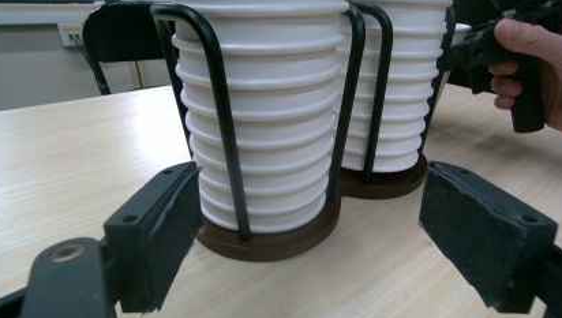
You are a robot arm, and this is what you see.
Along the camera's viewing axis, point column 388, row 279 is 159 millimeters out.
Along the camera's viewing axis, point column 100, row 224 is 194 millimeters out.
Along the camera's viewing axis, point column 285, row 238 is 170 millimeters out.
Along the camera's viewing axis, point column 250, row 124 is 139 millimeters out.
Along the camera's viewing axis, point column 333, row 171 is 190 millimeters out.
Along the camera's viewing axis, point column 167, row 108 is 387 millimeters out.
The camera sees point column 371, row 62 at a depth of 186 millimeters.
